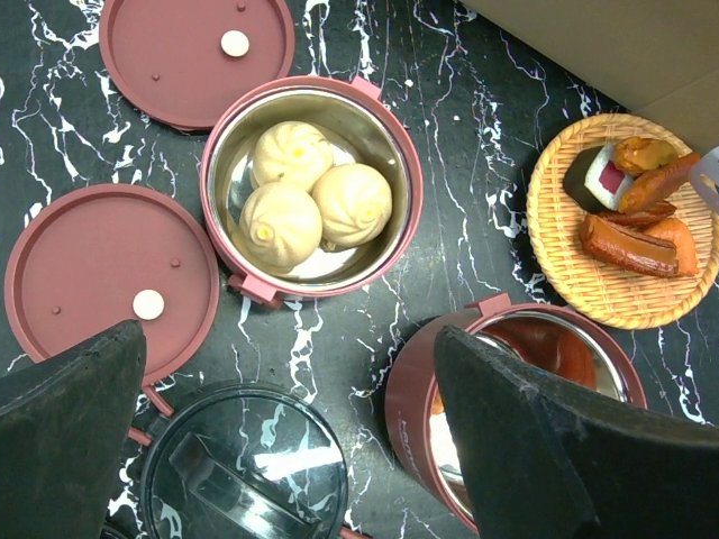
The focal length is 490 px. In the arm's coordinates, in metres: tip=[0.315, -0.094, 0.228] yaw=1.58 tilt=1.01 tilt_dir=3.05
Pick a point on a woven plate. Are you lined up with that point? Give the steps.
Woven plate: pixel (627, 300)
Where the gripper would land, going straight down: (245, 334)
Error right in the picture ≈ 0.307 m
Error up in the picture ≈ 0.027 m
Picture right, in the arm's axes = (cos(yaw), sin(yaw)) = (cos(1.58), sin(1.58)) = (-0.009, 1.000)
Picture up, in the arm's axes = (-sin(yaw), cos(yaw)) = (-1.000, -0.009)
Move = error right × picture right + error up × picture up = 0.307 × (-0.009, 1.000) + 0.027 × (-1.000, -0.009) = (-0.030, 0.307) m
Target = tip + move = (0.315, -0.094) + (-0.030, 0.307) = (0.285, 0.213) m
Length of the move = √((-0.030)² + 0.307²) = 0.308 m
Lined up (within 0.02 m)? 0.308 ≥ 0.02, so no
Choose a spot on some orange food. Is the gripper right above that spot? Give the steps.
Orange food: pixel (670, 229)
Where the gripper would land, going straight down: (245, 334)
Error right in the picture ≈ 0.335 m
Error up in the picture ≈ 0.083 m
Picture right, in the arm's axes = (cos(yaw), sin(yaw)) = (cos(1.58), sin(1.58)) = (-0.009, 1.000)
Picture up, in the arm's axes = (-sin(yaw), cos(yaw)) = (-1.000, -0.009)
Move = error right × picture right + error up × picture up = 0.335 × (-0.009, 1.000) + 0.083 × (-1.000, -0.009) = (-0.086, 0.334) m
Target = tip + move = (0.315, -0.094) + (-0.086, 0.334) = (0.229, 0.240) m
Length of the move = √((-0.086)² + 0.334²) = 0.345 m
Lined up (within 0.02 m)? 0.345 ≥ 0.02, so no
